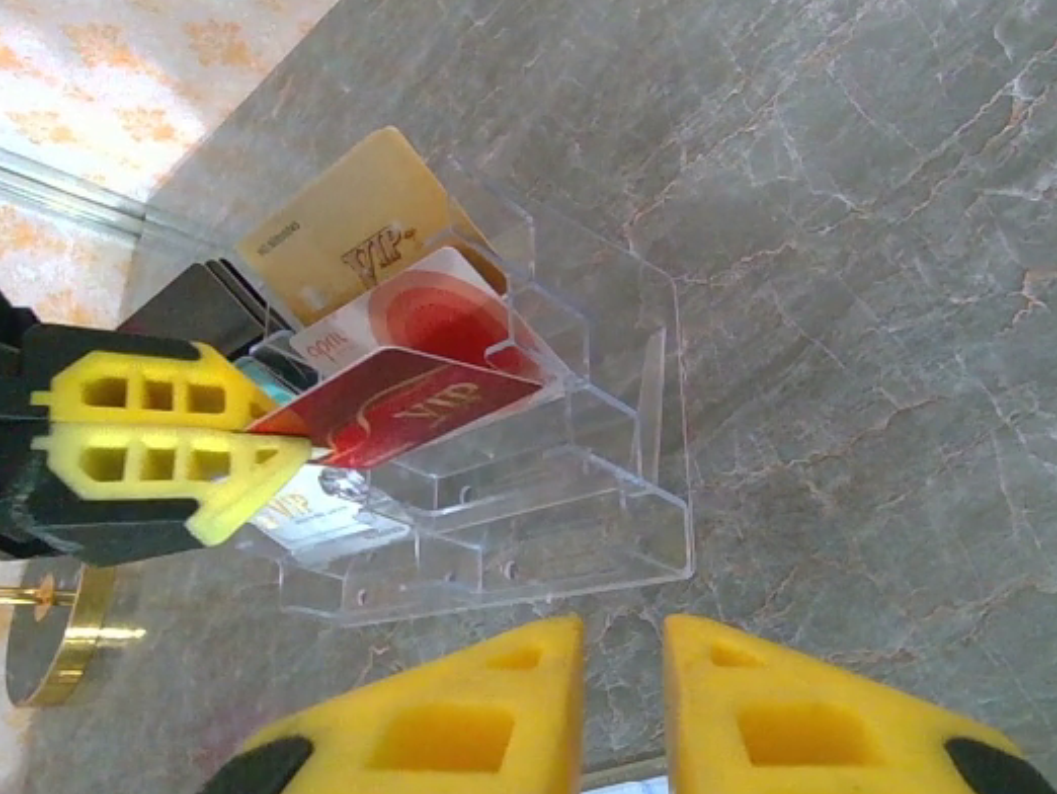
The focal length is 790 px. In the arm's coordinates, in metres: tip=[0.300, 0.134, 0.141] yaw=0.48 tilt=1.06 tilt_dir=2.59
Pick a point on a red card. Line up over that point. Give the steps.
Red card: pixel (403, 408)
Going straight down, the gripper lands at: (999, 666)
Error right in the image ≈ -0.121 m
Error up in the image ≈ 0.069 m
Image right, in the arm's axes = (cos(yaw), sin(yaw)) = (cos(0.48), sin(0.48)) = (0.887, 0.462)
Image up, in the arm's axes = (-sin(yaw), cos(yaw)) = (-0.462, 0.887)
Move = error right × image right + error up × image up = -0.121 × (0.887, 0.462) + 0.069 × (-0.462, 0.887) = (-0.139, 0.005) m
Target = tip + move = (0.300, 0.134) + (-0.139, 0.005) = (0.161, 0.139) m
Length of the move = √((-0.139)² + 0.005²) = 0.139 m
Lined up to begin with (within 0.02 m)? 0.139 ≥ 0.02, so no
